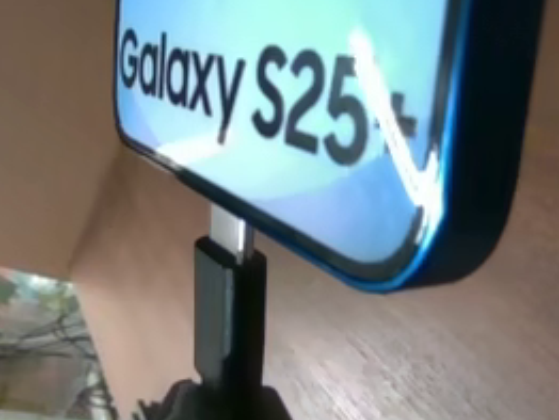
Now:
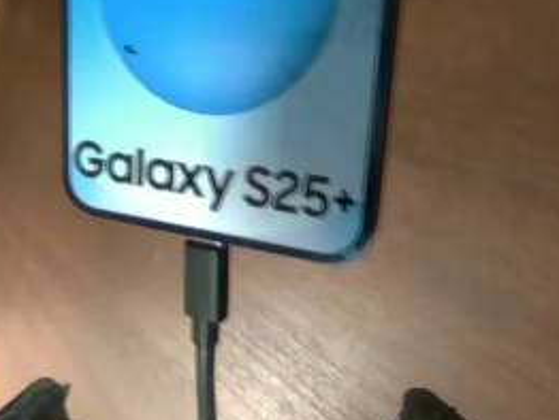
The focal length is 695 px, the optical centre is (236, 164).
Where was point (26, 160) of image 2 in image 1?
hidden
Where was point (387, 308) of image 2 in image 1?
out of view
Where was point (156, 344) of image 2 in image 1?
[304, 368]
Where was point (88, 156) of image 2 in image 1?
moved
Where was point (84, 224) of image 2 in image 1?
hidden
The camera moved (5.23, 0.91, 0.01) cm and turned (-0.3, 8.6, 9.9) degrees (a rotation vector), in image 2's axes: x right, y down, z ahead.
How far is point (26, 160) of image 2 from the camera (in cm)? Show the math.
In image 1: hidden, so can't triangulate
Depth ≈ 69.7 cm
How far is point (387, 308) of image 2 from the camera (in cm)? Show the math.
In image 1: out of view, so can't triangulate
Depth ≈ 31.9 cm
